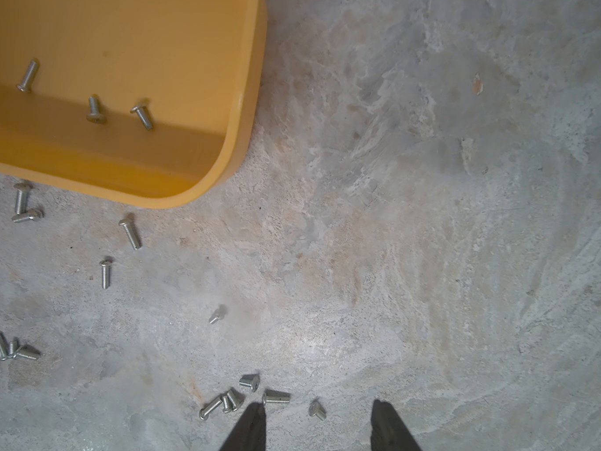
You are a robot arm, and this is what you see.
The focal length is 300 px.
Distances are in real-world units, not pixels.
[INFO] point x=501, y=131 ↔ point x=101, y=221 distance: 31.4cm.
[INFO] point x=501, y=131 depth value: 20.8cm.
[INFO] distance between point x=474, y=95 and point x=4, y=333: 43.3cm.
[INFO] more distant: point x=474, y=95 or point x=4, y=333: Point x=4, y=333.
